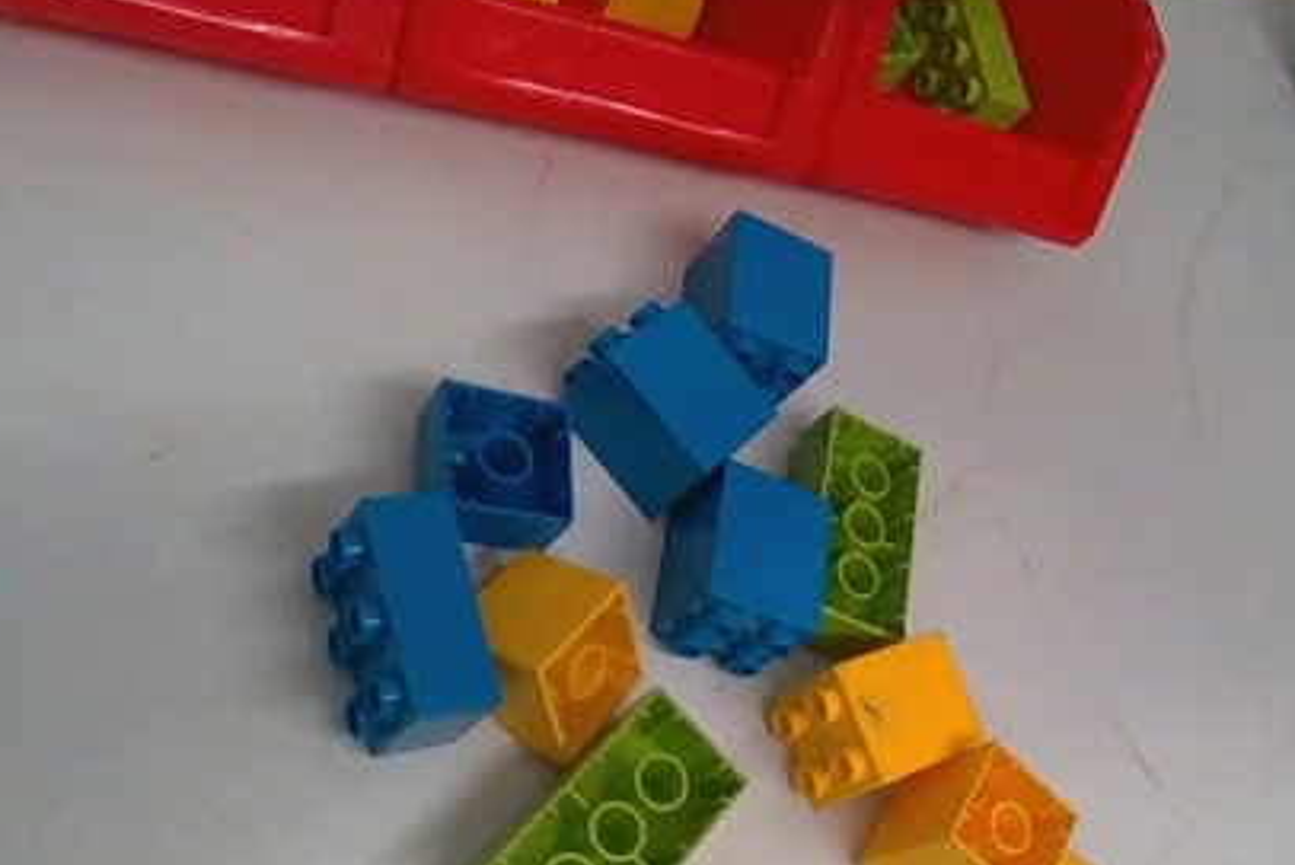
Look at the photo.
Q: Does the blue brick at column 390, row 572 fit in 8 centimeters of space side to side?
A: Yes.
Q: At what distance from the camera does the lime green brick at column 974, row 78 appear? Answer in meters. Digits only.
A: 0.424
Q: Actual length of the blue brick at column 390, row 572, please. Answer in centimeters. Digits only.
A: 5.2
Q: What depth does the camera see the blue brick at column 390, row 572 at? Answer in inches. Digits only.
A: 9.9
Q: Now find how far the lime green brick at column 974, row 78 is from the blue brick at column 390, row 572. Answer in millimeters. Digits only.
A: 282
